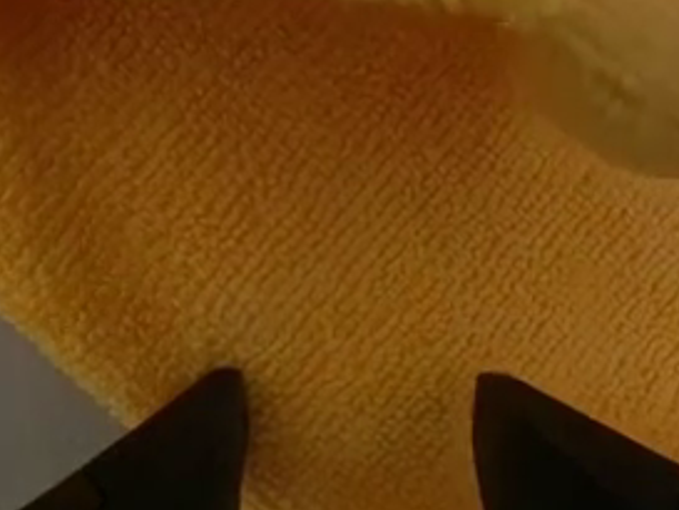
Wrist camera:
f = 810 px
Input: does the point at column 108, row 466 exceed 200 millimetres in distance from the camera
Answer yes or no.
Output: No
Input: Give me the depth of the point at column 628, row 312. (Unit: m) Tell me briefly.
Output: The point at column 628, row 312 sits 0.121 metres from the camera.
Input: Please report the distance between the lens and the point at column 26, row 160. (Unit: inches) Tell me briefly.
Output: The distance from the camera to the point at column 26, row 160 is 3.7 inches.
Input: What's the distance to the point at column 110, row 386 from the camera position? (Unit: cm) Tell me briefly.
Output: The estimated depth of the point at column 110, row 386 from the camera is 9.8 centimetres.
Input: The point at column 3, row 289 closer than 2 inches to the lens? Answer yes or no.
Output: No
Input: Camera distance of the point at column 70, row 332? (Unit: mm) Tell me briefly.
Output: The point at column 70, row 332 is at a depth of 97 millimetres.
